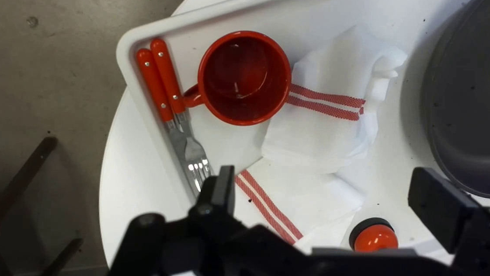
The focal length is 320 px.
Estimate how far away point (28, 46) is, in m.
1.045
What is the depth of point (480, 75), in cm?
43.1
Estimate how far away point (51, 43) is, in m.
1.049
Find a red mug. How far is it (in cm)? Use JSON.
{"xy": [244, 78], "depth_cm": 37.1}
